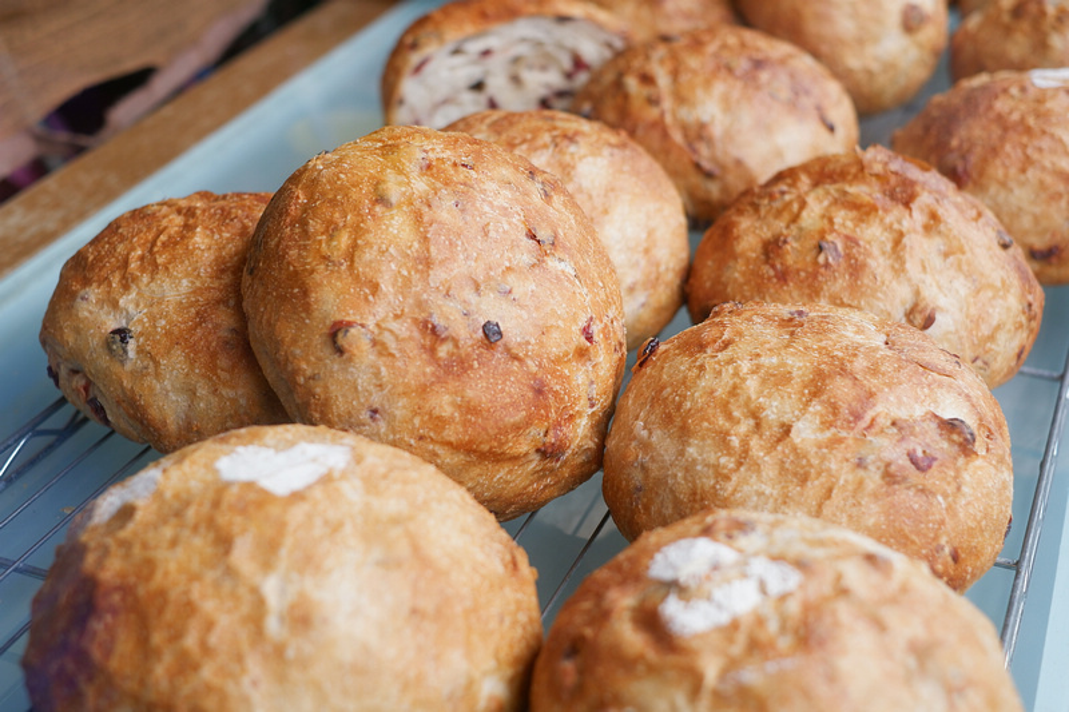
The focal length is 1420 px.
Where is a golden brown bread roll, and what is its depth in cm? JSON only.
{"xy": [767, 627], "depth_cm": 28.4}
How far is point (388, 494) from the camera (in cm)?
31.5
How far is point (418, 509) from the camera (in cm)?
31.6
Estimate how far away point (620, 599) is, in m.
0.304
